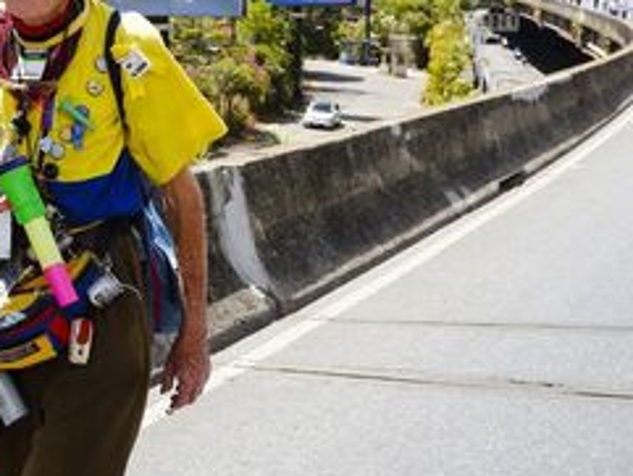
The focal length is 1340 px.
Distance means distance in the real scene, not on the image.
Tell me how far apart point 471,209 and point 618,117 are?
1074 cm

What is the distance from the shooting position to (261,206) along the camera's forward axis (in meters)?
8.05

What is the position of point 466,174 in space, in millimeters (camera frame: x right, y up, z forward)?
(1410, 598, 12706)

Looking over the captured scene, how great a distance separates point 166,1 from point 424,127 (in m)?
29.0

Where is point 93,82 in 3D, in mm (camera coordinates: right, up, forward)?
(-505, 350, 2992)

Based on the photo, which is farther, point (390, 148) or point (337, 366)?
point (390, 148)

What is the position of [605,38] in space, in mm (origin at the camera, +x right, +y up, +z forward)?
(11592, 8034, 54117)

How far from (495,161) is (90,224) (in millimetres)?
11112

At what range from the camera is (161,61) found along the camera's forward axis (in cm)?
303

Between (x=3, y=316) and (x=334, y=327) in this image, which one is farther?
(x=334, y=327)

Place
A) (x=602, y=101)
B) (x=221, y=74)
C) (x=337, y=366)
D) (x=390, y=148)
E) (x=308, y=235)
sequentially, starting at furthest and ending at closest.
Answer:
(x=221, y=74) → (x=602, y=101) → (x=390, y=148) → (x=308, y=235) → (x=337, y=366)

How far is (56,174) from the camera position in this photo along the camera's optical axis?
117 inches

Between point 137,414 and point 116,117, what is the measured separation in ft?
2.22

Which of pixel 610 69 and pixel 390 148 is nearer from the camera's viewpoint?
pixel 390 148

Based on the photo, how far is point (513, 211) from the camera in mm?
12036

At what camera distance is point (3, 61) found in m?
3.07

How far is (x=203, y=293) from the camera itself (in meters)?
3.27

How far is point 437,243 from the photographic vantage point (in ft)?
34.1

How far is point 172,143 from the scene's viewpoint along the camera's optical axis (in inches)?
120

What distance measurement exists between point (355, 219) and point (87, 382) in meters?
6.71

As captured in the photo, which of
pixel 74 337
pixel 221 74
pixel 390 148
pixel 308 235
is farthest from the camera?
pixel 221 74

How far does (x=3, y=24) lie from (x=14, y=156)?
0.37 m

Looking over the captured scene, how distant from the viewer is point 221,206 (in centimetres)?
745
